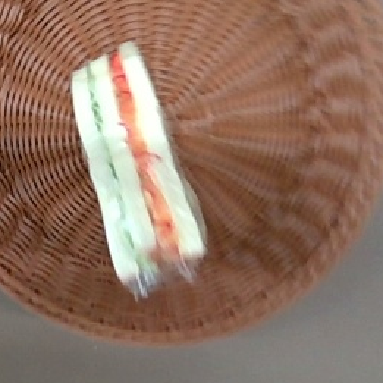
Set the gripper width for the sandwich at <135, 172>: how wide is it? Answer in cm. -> 4.9 centimetres
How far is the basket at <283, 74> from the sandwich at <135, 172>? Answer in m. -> 0.136 metres
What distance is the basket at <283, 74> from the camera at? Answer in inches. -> 14.8 inches
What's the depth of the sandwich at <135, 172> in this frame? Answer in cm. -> 32.0 centimetres
